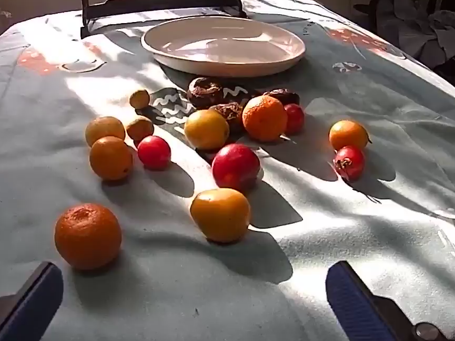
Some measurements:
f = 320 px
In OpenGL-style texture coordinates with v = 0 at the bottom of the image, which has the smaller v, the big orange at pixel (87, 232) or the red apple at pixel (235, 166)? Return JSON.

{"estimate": "the big orange"}

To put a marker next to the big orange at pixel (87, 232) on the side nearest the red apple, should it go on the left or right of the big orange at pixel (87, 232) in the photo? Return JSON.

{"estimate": "right"}

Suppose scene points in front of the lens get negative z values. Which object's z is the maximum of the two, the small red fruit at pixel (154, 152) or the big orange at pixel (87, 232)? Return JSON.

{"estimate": "the big orange"}

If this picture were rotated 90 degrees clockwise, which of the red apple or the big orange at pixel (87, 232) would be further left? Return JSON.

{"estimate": "the big orange"}

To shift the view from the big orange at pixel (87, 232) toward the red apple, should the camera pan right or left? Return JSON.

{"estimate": "right"}

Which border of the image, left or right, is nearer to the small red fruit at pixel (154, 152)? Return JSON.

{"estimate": "left"}

